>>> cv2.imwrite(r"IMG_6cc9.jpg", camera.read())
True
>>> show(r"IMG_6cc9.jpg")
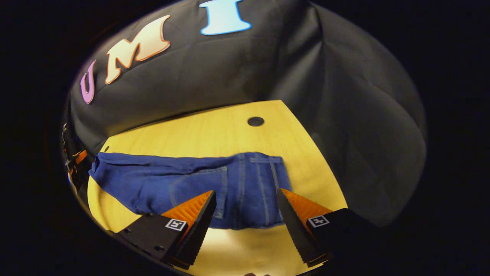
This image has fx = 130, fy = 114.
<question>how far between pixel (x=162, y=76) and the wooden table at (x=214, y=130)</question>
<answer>around 12.4 inches</answer>
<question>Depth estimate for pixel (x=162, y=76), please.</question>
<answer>around 12.4 inches</answer>
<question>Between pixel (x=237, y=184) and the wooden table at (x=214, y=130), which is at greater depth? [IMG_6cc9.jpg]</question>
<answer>the wooden table at (x=214, y=130)</answer>
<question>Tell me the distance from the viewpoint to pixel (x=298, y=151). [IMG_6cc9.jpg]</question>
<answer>around 11.8 inches</answer>
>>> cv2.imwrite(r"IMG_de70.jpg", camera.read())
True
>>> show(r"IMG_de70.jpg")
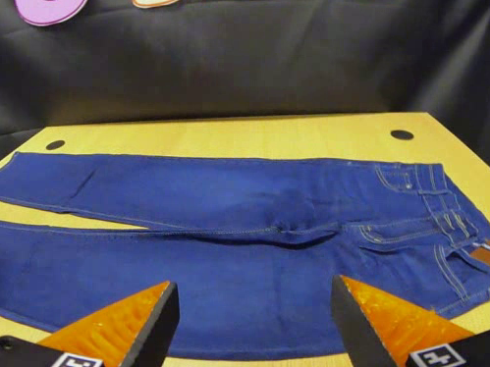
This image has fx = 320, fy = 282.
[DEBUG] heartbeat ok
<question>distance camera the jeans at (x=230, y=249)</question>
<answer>around 14.6 inches</answer>
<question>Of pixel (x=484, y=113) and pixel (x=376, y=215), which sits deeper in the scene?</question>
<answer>pixel (x=484, y=113)</answer>
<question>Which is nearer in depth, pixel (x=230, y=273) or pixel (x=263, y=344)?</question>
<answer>pixel (x=263, y=344)</answer>
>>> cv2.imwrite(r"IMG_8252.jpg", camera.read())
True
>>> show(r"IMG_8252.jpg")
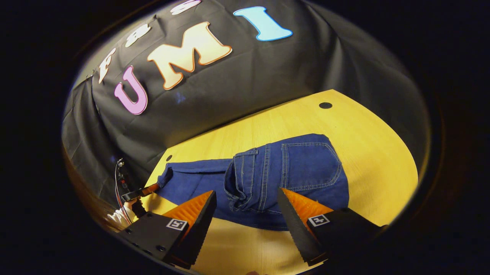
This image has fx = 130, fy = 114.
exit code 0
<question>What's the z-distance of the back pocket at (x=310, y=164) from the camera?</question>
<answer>around 8.3 inches</answer>
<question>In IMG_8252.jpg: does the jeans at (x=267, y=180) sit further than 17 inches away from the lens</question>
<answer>no</answer>
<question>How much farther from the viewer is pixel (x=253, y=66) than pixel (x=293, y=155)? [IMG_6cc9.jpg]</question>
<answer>around 3.7 inches</answer>
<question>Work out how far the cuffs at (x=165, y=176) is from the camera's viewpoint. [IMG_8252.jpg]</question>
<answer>around 15.4 inches</answer>
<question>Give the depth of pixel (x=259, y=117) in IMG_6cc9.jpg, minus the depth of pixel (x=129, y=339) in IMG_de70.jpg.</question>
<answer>12.8 inches</answer>
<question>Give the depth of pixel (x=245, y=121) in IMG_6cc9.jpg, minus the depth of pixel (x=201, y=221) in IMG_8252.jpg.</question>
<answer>13.0 inches</answer>
